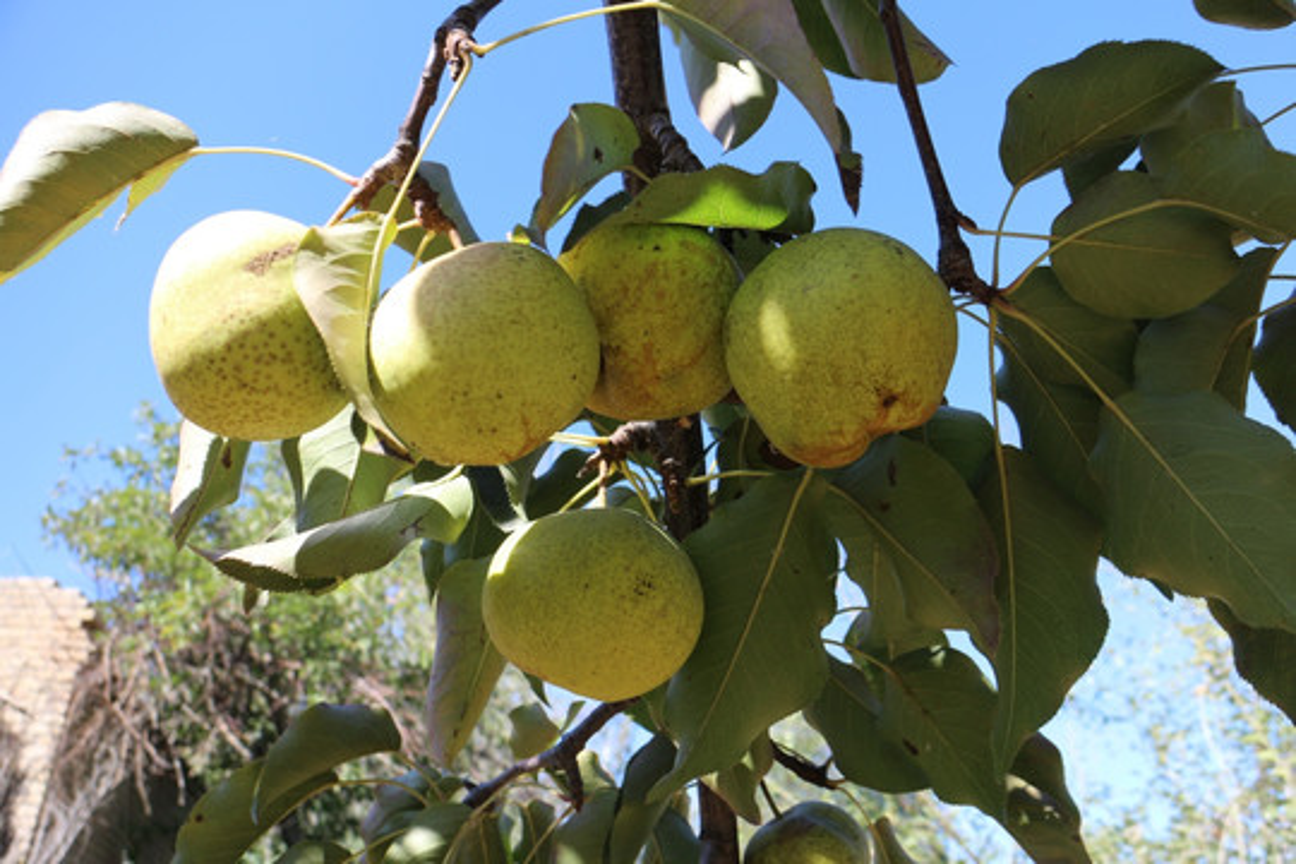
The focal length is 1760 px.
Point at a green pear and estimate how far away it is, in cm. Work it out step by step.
Location: (841, 344)
Edges: (764, 430), (918, 255)
Size in pixels = sqrt((918 - 764)^2 + (430 - 255)^2) = 233 px
Real size ≈ 6.6 cm
Depth = focal length * real size / size in pixels = 1760 * 6.6 / 233 = 49.9 cm
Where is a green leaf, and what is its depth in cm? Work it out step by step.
Location: (752, 625)
Edges: (673, 790), (798, 474)
Size in pixels = sqrt((798 - 673)^2 + (790 - 474)^2) = 340 px
Real size ≈ 11.1 cm
Depth = focal length * real size / size in pixels = 1760 * 11.1 / 340 = 57.5 cm
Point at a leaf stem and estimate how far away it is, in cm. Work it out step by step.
Location: (277, 154)
Edges: (195, 147), (358, 181)
Size in pixels = sqrt((358 - 195)^2 + (181 - 147)^2) = 167 px
Real size ≈ 5.2 cm
Depth = focal length * real size / size in pixels = 1760 * 5.2 / 167 = 54.8 cm
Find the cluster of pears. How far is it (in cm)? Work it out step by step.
Location: (555, 363)
Edges: (159, 370), (937, 399)
Size in pixels = sqrt((937 - 159)^2 + (399 - 370)^2) = 779 px
Real size ≈ 22.4 cm
Depth = focal length * real size / size in pixels = 1760 * 22.4 / 779 = 50.6 cm
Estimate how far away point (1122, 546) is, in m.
0.568
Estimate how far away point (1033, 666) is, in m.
0.562
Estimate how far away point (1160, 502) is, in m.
0.561
